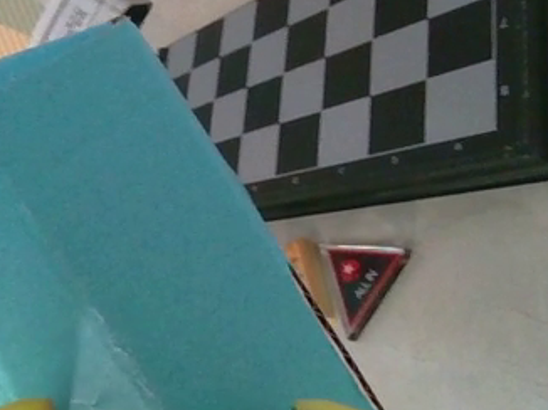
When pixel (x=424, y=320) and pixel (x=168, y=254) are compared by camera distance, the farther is pixel (x=424, y=320).
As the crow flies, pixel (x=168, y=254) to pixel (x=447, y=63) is 32.9 centimeters.
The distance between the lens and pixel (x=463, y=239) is 40.7 centimeters.
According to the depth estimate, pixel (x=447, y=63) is 39.3 centimeters from the camera.
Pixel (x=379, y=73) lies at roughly 42.8 centimeters from the camera.
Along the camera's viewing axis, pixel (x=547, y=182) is 38.1 centimeters out.
